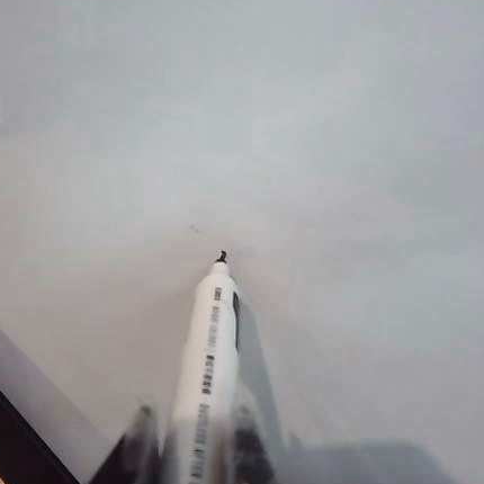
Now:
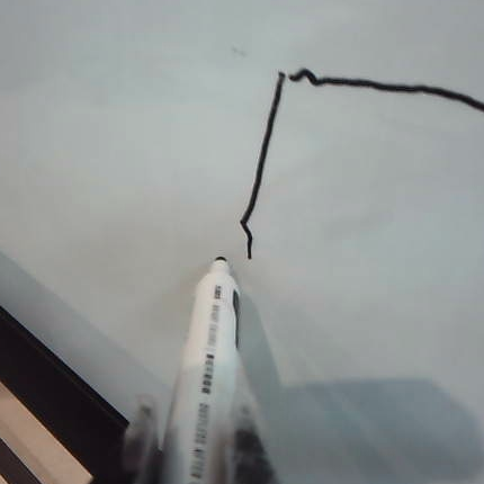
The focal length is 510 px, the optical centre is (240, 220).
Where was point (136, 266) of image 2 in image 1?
[107, 365]
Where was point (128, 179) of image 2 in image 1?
[107, 296]
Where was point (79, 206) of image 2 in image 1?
[64, 306]
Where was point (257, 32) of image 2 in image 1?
[208, 220]
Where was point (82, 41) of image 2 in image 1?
[80, 187]
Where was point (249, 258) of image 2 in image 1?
hidden
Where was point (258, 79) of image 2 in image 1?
[208, 251]
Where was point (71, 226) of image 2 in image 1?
[56, 320]
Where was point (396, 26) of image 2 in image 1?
[298, 245]
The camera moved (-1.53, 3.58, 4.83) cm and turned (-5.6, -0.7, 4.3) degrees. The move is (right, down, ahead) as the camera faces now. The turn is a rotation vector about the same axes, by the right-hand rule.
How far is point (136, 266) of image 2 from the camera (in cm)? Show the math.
Match in image 1: (107, 365)
Lens distortion: small
Corrected for the turn = (107, 365) rotated by (5.6, 0.7, -4.3) degrees = (126, 321)
Disparity in y = 321 - 266 = 55 px
Pixels from centre = 321 - 220 = 101 px
Depth = (focal length × move down - pixels from centre × move ahead) / disparity = (510 × 3.58 - 101 × 4.83) / 55 = (1825.8 - 487.83) / 55 = 1337.97 / 55 = 24.3 cm
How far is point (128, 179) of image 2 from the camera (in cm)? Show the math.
Match in image 1: (107, 296)
Lens distortion: small
Corrected for the turn = (107, 296) rotated by (5.6, 0.7, -4.3) degrees = (119, 255)
Disparity in y = 255 - 179 = 76 px
Pixels from centre = 255 - 220 = 35 px
Depth = (focal length × move down - pixels from centre × move ahead) / disparity = (510 × 3.58 - 35 × 4.83) / 76 = (1825.8 - 169.05) / 76 = 1656.75 / 76 = 21.8 cm
